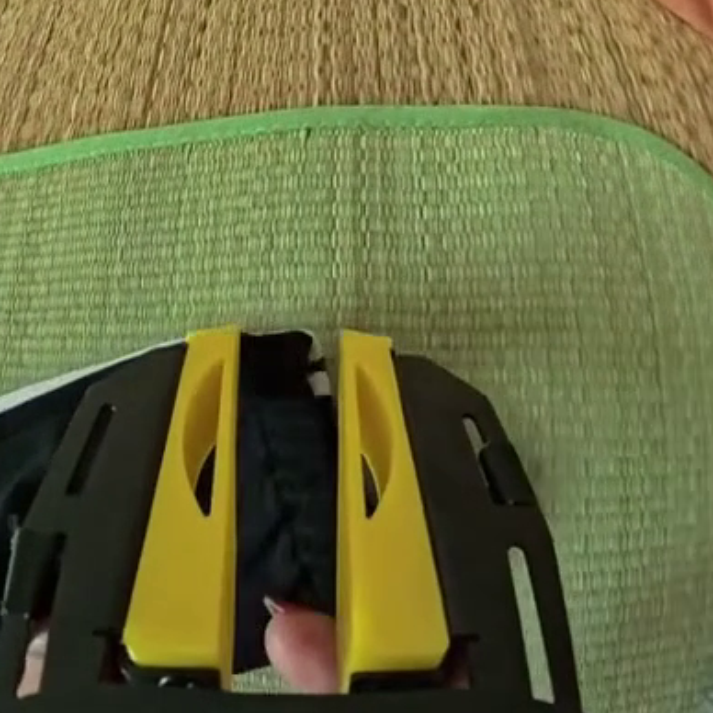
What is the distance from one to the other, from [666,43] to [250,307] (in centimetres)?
28.4

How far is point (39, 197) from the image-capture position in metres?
0.24

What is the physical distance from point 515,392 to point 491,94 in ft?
0.49

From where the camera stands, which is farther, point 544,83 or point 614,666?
point 544,83

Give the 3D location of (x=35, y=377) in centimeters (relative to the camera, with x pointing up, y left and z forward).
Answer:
(-1.1, 15.5, 22.0)

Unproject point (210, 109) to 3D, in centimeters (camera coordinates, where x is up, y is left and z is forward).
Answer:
(13.0, 7.4, 24.6)

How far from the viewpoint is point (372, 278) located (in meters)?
0.22

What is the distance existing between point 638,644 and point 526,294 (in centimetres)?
15.4

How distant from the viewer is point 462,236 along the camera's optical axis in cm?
22.4

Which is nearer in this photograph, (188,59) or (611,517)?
(611,517)

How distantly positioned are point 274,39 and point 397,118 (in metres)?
0.09

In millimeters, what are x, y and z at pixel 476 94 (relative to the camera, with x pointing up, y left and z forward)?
(132, -64, 242)

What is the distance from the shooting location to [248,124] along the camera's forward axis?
0.786 feet

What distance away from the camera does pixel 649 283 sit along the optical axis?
0.21 metres

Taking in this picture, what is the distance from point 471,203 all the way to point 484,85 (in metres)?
0.07

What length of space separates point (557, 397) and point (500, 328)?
0.121 feet

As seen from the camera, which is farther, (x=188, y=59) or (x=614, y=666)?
(x=188, y=59)

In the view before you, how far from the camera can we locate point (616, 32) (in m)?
0.25

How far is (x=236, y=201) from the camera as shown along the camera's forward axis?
9.09 inches

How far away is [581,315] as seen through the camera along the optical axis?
0.21 metres

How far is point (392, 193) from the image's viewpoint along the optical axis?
230 mm
